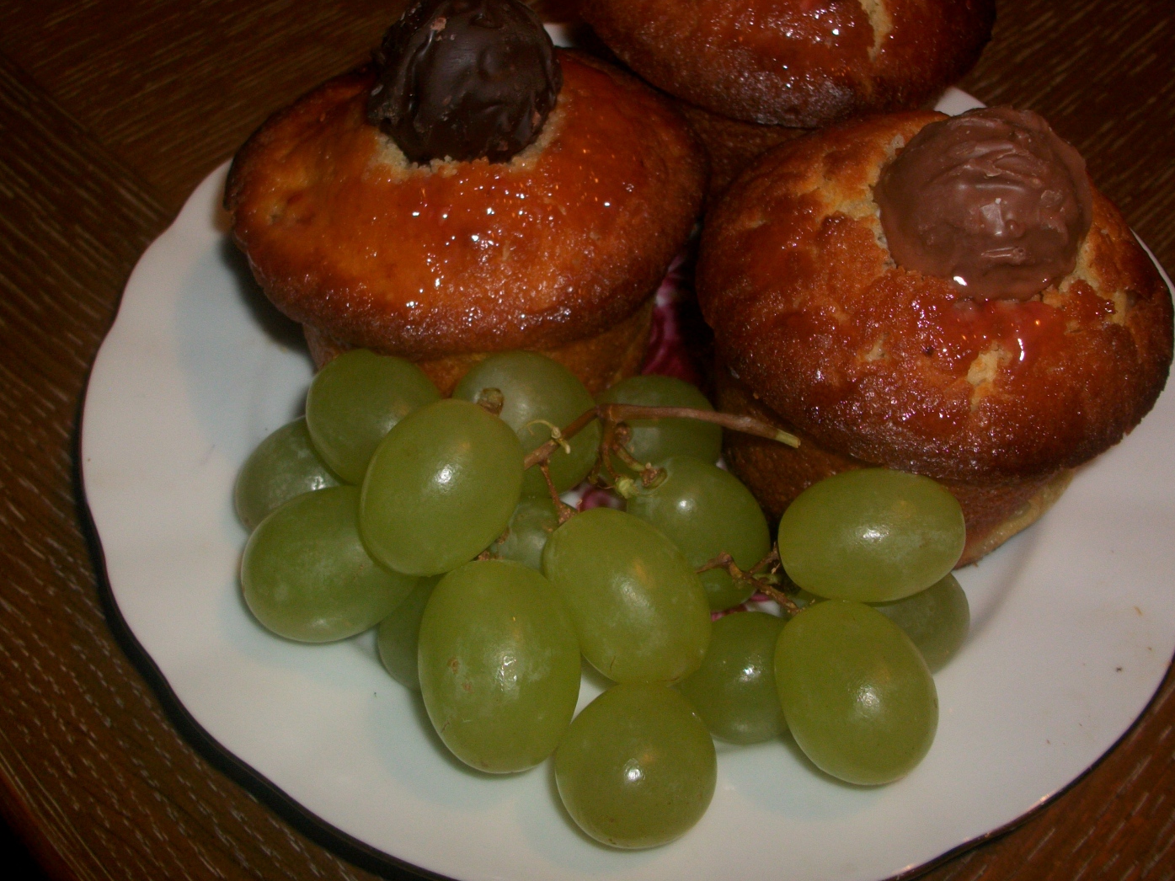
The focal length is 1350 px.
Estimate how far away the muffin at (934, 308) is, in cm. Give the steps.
Endpoints: (701, 311), (1171, 311)
Real size ~ 8.0 cm
Size in pixels = 1171 - 701 = 470 px
Distance from the camera = focal length * real size / size in pixels = 1350 * 8.0 / 470 = 23.0 cm
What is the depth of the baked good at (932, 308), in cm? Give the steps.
Endpoints: (701, 311), (1172, 311)
Real size ~ 8.0 cm
Size in pixels = 1172 - 701 = 471 px
Distance from the camera = focal length * real size / size in pixels = 1350 * 8.0 / 471 = 22.9 cm
